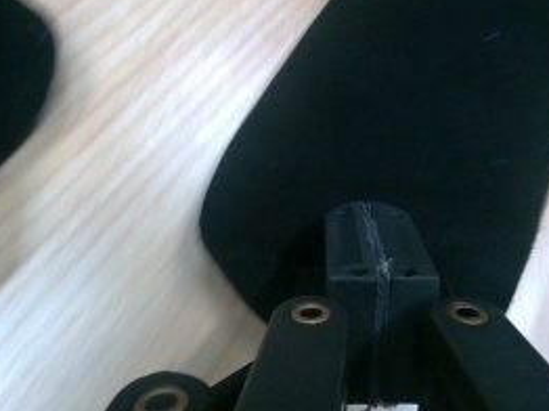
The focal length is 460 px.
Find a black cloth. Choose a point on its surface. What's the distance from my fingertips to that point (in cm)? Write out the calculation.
Where the fingertips would meet: pixel (361, 252), depth ≈ 11.2 cm
Black cloth: pixel (407, 116), depth ≈ 11.8 cm
Ahead = object depth − fingertip depth = 11.8 − 11.2 = 0.6 cm
Right of the fingertips ≈ 1.2 cm
Down from the fingertips ≈ -3.5 cm
Total distance = √(ahead² + right² + down²) = √(0.6² + 1.2² + (-3.5)²) = 3.7 cm
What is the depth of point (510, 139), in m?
0.130
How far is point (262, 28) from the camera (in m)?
0.139
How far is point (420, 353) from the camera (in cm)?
7.5
